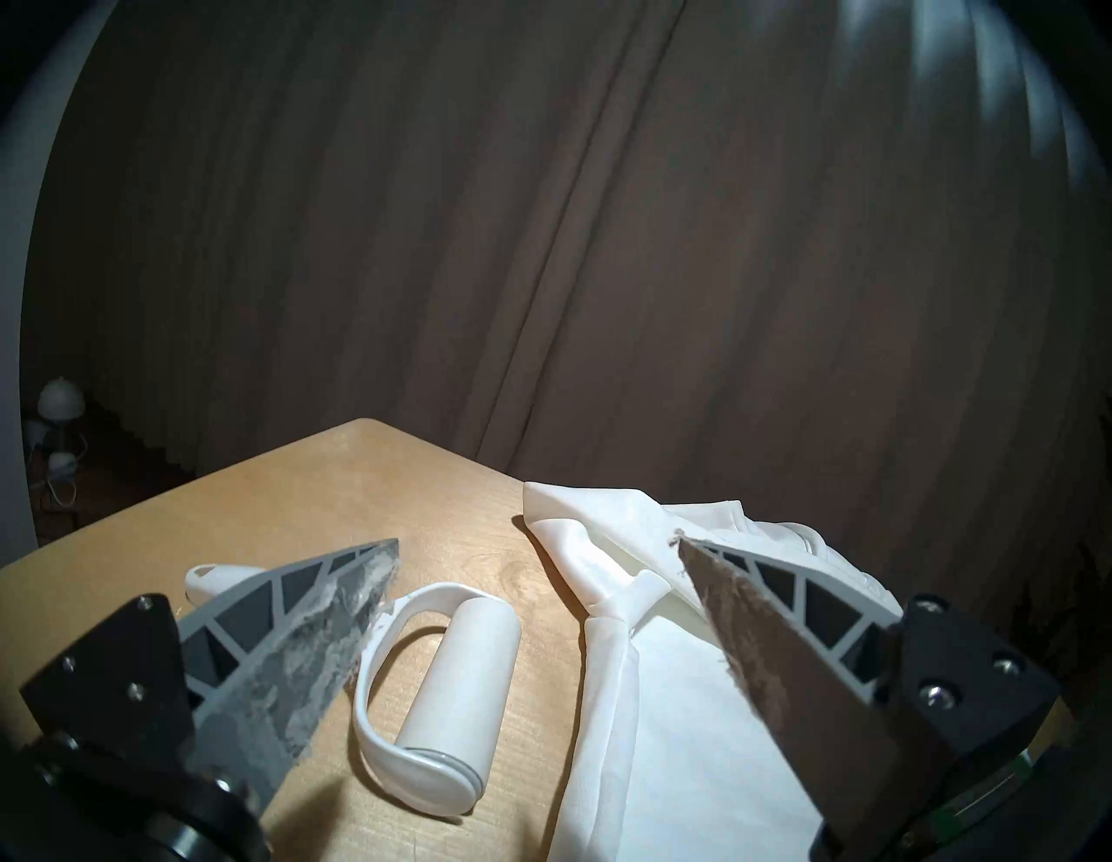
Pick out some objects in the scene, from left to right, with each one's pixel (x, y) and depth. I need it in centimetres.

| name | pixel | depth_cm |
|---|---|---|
| white lint roller | [439, 762] | 14.9 |
| white cloth garment | [671, 760] | 21.6 |
| brown curtain | [842, 270] | 90.1 |

